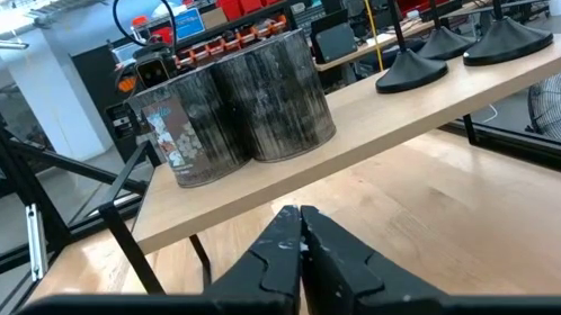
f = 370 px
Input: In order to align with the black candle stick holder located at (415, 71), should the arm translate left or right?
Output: right
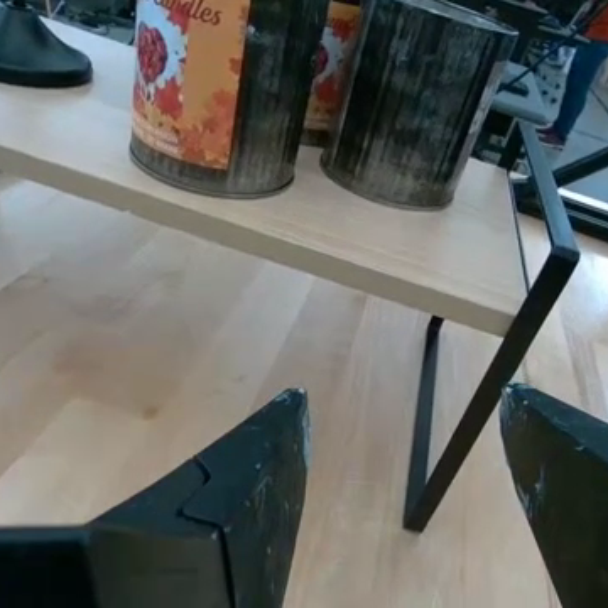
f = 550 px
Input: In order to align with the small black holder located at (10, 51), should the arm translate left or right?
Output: left
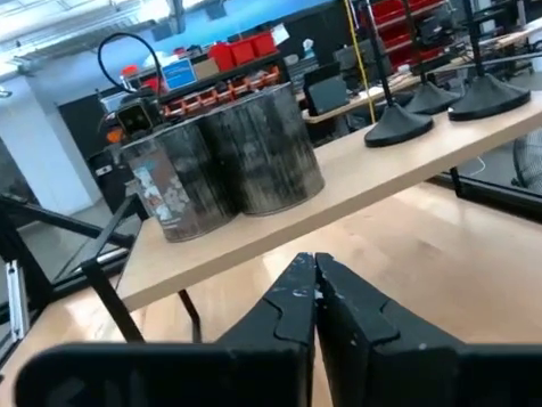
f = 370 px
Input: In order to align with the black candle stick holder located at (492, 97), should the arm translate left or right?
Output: right
